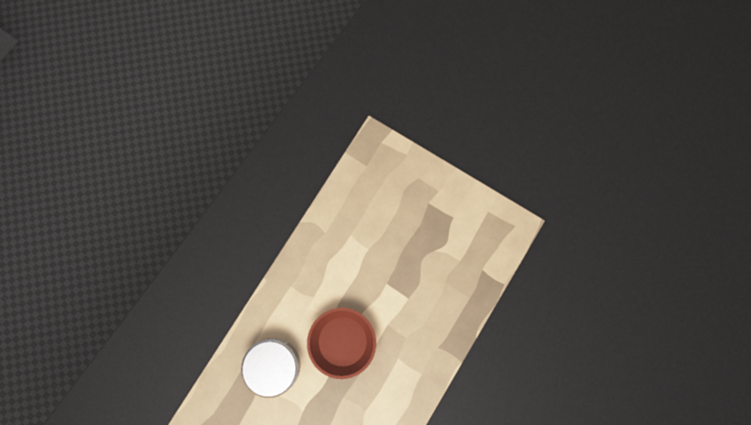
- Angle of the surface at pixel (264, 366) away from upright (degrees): 90
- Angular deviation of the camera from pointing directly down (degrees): 9
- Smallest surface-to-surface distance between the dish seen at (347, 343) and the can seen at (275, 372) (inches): 0.7
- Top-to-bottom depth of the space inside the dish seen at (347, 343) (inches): 0.9
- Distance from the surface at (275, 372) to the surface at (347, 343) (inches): 4.5
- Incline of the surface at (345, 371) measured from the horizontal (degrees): 64
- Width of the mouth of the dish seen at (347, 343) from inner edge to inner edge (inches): 3.8
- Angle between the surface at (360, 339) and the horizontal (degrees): 1
